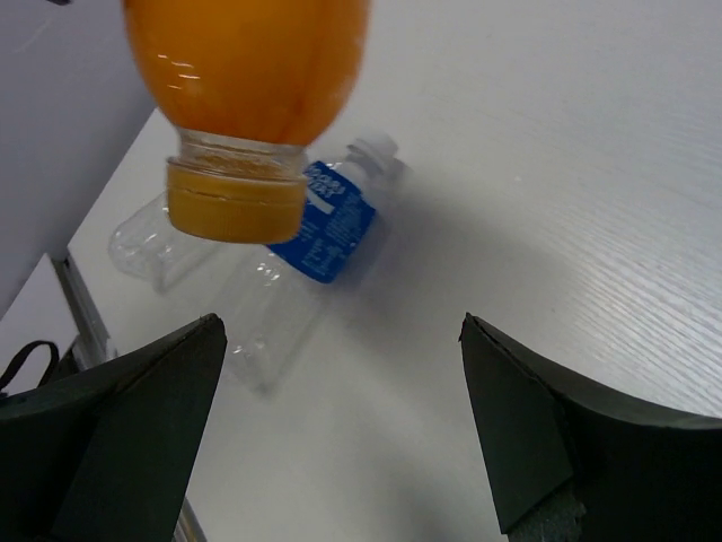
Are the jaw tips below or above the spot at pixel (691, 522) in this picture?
In the picture, the jaw tips are above the spot at pixel (691, 522).

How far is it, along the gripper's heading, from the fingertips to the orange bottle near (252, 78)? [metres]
0.028 metres ahead.

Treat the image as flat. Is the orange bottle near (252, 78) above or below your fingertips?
In the image, the orange bottle near (252, 78) is above the fingertips.

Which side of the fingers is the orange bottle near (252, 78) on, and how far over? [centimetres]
Around 2.2 centimetres to the left.

